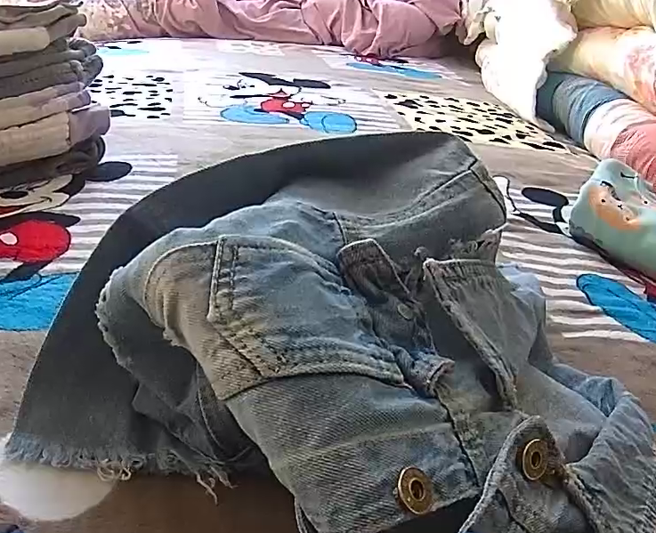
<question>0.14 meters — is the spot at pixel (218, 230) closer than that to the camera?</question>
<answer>No.</answer>
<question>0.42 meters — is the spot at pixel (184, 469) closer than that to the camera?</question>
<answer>Yes.</answer>
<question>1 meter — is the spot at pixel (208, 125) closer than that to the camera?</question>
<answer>Yes.</answer>
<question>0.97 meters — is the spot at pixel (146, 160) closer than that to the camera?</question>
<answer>Yes.</answer>
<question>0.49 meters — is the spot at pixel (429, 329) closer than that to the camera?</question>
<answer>Yes.</answer>
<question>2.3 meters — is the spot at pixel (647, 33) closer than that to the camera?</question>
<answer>Yes.</answer>
